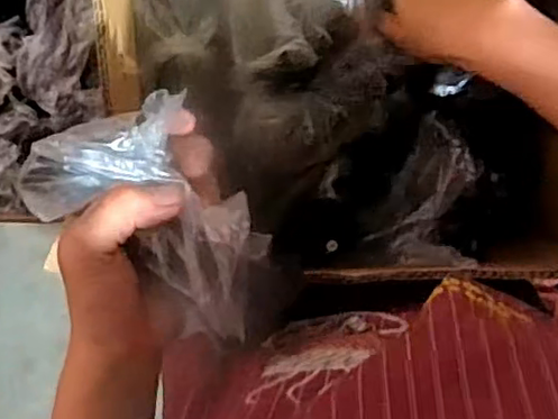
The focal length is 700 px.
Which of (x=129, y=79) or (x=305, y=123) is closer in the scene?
(x=129, y=79)

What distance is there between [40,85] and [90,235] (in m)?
0.597

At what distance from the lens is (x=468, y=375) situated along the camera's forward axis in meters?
0.293

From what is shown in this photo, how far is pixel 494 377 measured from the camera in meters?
0.289

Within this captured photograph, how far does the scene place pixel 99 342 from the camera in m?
0.371

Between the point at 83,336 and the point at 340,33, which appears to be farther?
the point at 340,33

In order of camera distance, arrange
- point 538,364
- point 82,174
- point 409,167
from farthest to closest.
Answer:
point 409,167, point 82,174, point 538,364

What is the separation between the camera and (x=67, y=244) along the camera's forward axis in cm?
34.1

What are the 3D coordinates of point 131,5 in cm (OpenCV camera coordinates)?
(-11.2, -15.6, 53.3)

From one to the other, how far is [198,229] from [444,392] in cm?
14.1

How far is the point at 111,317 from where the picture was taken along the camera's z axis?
365mm

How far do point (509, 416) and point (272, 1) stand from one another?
0.382m

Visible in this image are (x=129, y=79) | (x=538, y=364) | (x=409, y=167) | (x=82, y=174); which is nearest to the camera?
(x=538, y=364)

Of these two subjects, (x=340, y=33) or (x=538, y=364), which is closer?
(x=538, y=364)

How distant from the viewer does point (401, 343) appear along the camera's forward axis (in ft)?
1.009

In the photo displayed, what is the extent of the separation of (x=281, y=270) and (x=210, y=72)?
17.1 centimetres

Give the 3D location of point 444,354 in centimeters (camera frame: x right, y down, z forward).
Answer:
(7.2, 6.3, 30.1)

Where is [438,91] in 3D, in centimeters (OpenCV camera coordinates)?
(15.1, -11.2, 65.7)

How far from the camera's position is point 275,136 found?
556mm

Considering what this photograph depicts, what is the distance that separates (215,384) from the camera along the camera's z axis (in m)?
0.375

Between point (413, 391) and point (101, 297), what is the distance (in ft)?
0.539

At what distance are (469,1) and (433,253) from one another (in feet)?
0.675

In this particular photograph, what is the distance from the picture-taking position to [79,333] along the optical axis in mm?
372
